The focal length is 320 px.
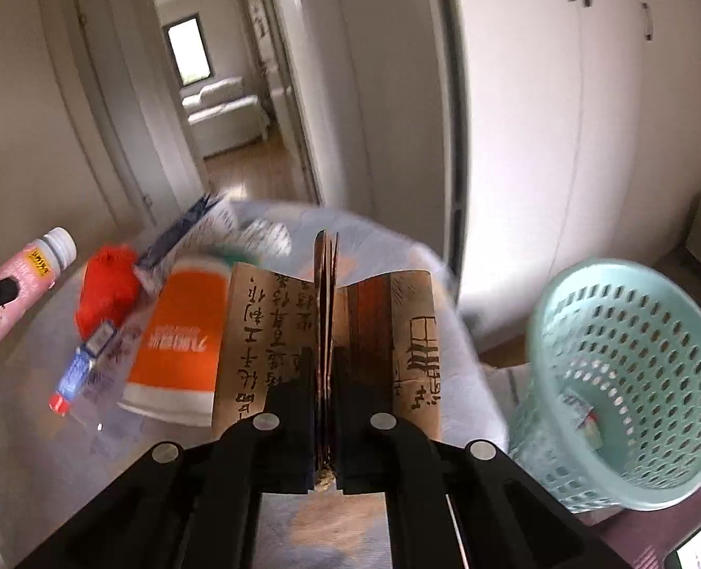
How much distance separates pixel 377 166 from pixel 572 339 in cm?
86.6

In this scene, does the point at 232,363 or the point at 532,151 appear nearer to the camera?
the point at 232,363

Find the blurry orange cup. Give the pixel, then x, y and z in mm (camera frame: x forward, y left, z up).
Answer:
[179,339], at (190, 113, -37)

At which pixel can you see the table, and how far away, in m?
(376, 527), 0.145 m

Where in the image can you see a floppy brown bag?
[328,339]

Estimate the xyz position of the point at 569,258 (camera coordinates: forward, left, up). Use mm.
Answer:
(826, -680, 77)

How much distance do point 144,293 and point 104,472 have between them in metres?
0.194

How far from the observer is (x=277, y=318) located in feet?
0.406

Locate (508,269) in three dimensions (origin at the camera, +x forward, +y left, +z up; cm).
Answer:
(74.6, -40.2, 3.7)

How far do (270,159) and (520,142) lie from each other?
2.797 m

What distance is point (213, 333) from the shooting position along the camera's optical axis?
0.198m

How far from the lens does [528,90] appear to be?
45.0 cm

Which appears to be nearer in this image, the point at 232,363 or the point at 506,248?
the point at 232,363

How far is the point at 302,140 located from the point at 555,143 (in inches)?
31.61

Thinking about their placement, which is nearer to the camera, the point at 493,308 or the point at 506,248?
the point at 506,248

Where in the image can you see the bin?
[632, 385]

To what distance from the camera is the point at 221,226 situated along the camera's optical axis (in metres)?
0.343

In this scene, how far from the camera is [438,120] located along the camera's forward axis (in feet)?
1.738

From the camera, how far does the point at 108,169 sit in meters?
0.976

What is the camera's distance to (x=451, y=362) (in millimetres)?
217

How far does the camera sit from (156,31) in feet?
4.741
